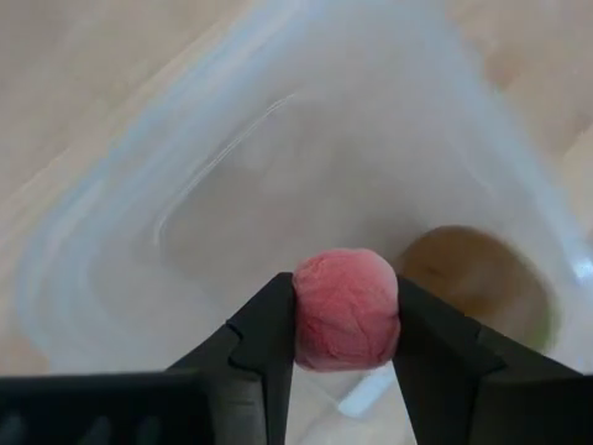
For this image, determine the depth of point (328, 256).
Roughly 95 mm.

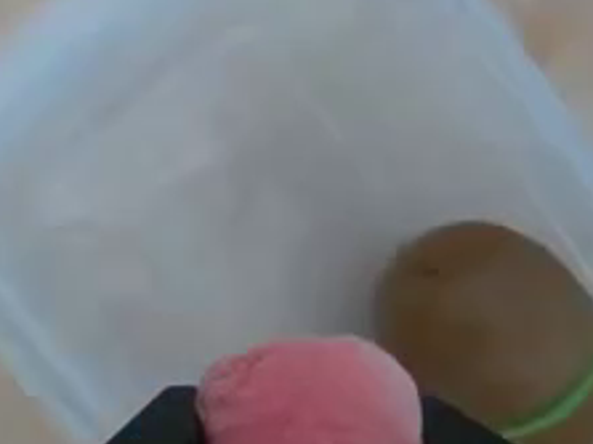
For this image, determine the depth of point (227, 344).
Roughly 213 mm.

